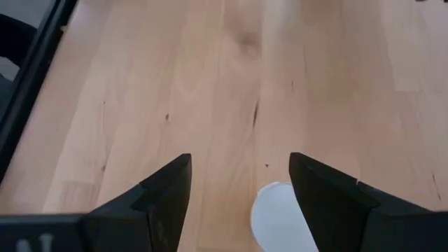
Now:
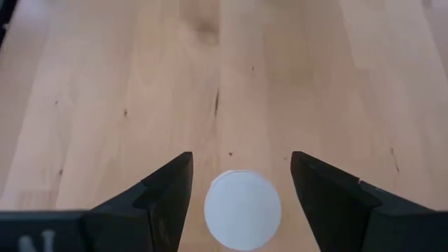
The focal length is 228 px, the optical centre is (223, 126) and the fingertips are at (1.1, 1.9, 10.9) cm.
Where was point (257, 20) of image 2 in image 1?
[300, 37]
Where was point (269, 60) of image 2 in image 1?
[309, 76]
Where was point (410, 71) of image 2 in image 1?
out of view
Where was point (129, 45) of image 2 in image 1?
[173, 53]
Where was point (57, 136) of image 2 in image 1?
[102, 134]
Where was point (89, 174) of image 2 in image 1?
[130, 172]
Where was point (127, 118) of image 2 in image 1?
[169, 122]
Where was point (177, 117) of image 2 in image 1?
[216, 125]
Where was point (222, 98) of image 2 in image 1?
[260, 110]
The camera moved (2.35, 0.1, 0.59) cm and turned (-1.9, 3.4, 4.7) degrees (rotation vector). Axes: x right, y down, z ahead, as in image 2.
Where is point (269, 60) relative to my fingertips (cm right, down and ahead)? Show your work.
In image 1: (309, 76)
Lens distortion: small
Corrected for the turn = (309, 76) rotated by (1.9, -3.4, -4.7) degrees = (290, 63)
Shift in x = 290 - 269 = 21 px
Pixels from centre = 290 - 223 = 67 px
Depth = (focal length * move right - pixels from centre * move ahead) / shift = (228 * 2.35 - 67 * 0.59) / 21 = (535.8 - 39.53) / 21 = 496.27 / 21 = 23.6 cm
Right of the camera = (x - centre x) * depth / focal length = (269 - 223) * 23.6 / 228 = 4.8 cm
Down from the camera = (y - centre y) * depth / focal length = (60 - 126) * 23.6 / 228 = -6.8 cm
Offset = (right, down, depth) - fingertips = (4.8, -6.8, 23.6) - (1.1, 1.9, 10.9) = (3.7, -8.7, 12.7) cm
Is that point where the fingertips would close? no
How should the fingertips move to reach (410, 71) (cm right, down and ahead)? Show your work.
In image 1: out of view, so can't triangulate
Depth by eye: about 23.1 cm
Right of the camera: about 19.3 cm
Down from the camera: about -5.7 cm
Offset = (right, down, depth) - fingertips = (19.3, -5.7, 23.1) - (1.1, 1.9, 10.9) = (18.2, -7.6, 12.2) cm
Is that point where the fingertips would close? no
